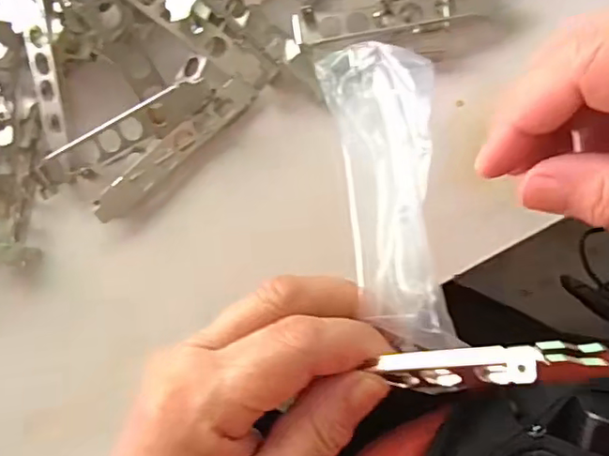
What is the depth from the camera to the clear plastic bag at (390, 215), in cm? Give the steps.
Edges: (370, 41), (407, 350)
Actual span across the line of sight ≈ 13.8 cm
Span in the image = √((407 - 370)² + (350 - 41)²) = 311 px
Focal length ≈ 580 px
Distance from the camera = focal length × actual span / span in the image = 580 × 13.8 / 311 = 25.7 cm
